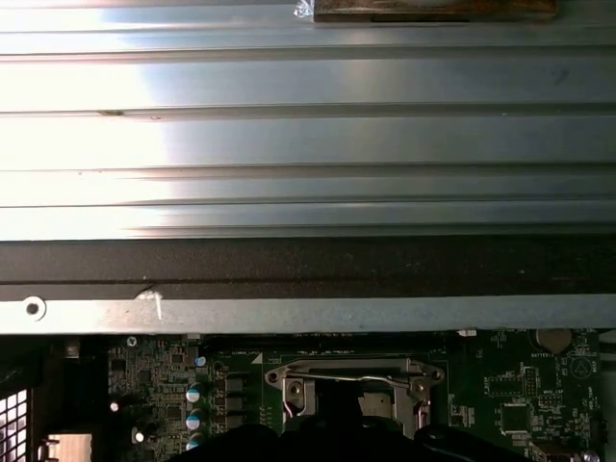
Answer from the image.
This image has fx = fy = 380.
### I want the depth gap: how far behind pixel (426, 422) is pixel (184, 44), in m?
around 0.042 metres

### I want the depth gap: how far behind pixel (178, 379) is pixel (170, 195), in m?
around 0.039 metres

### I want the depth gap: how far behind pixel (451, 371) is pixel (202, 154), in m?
around 0.038 metres

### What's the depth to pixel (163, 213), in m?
around 0.259 metres

